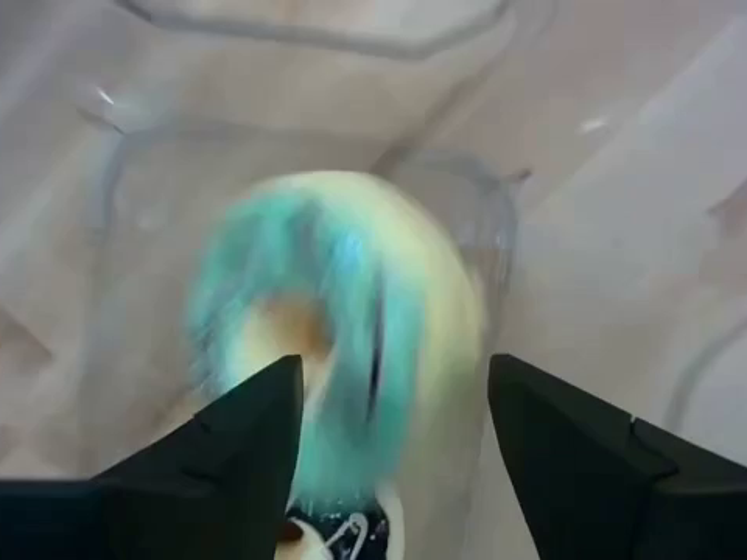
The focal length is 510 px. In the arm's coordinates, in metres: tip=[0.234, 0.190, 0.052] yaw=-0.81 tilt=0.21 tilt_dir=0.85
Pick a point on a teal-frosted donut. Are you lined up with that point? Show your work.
Teal-frosted donut: at (336, 336)
Where the gripper would land: (392, 332)
Error right in the image ≈ -0.016 m
Error up in the image ≈ -0.003 m
Image right, in the arm's axes = (cos(yaw), sin(yaw)) = (cos(-0.81), sin(-0.81)) = (0.689, -0.724)
Image up, in the arm's axes = (-sin(yaw), cos(yaw)) = (0.724, 0.689)
Move = error right × image right + error up × image up = -0.016 × (0.689, -0.724) + (-0.003) × (0.724, 0.689) = (-0.013, 0.010) m
New position = tip + move = (0.234, 0.190) + (-0.013, 0.010) = (0.221, 0.200) m
Distance to move = √((-0.013)² + 0.010²) = 0.016 m
Lined up (within 0.02 m)? 0.016 < 0.02, so yes
